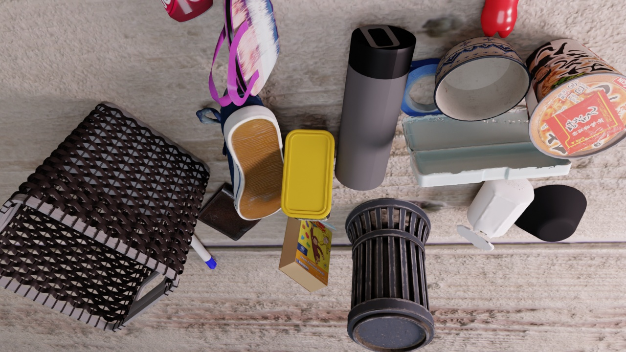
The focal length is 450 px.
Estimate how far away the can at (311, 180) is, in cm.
70.1
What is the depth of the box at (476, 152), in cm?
62.3
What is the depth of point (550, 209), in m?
0.756
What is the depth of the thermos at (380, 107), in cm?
64.9
